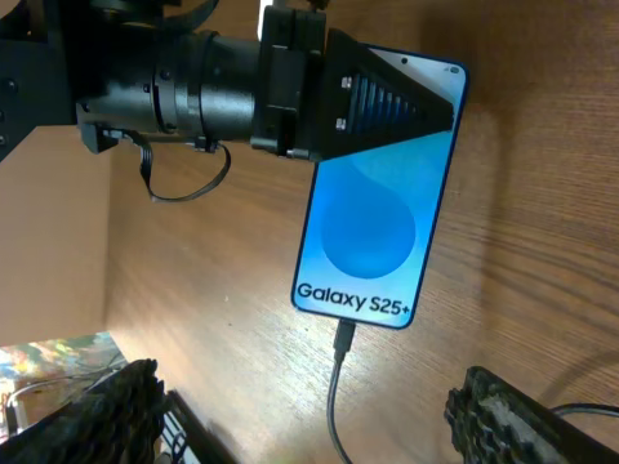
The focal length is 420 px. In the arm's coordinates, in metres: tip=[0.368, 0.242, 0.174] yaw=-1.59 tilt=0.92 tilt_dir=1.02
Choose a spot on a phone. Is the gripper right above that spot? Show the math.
Phone: pixel (377, 188)
Where the gripper would land: (576, 296)
Error right in the image ≈ -0.086 m
Error up in the image ≈ 0.057 m
Image right, in the arm's axes = (cos(yaw), sin(yaw)) = (cos(-1.59), sin(-1.59)) = (-0.019, -1.000)
Image up, in the arm's axes = (-sin(yaw), cos(yaw)) = (1.000, -0.019)
Move = error right * image right + error up * image up = -0.086 * (-0.019, -1.000) + 0.057 * (1.000, -0.019) = (0.059, 0.085) m
Target = tip + move = (0.368, 0.242) + (0.059, 0.085) = (0.427, 0.327) m
Length of the move = sqrt(0.059^2 + 0.085^2) = 0.103 m
Lined up (within 0.02 m)? 0.103 >= 0.02, so no
